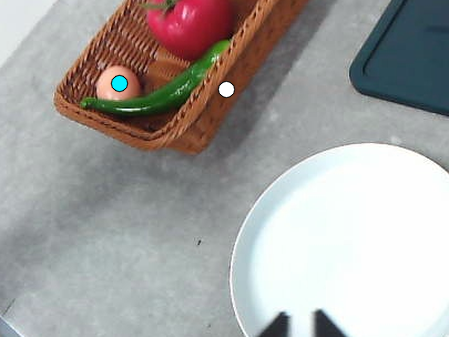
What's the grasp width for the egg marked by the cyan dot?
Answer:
Approx. 0.045 metres.
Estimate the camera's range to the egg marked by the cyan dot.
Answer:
Approx. 0.540 metres.
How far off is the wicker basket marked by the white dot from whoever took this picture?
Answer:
Approx. 0.473 metres.
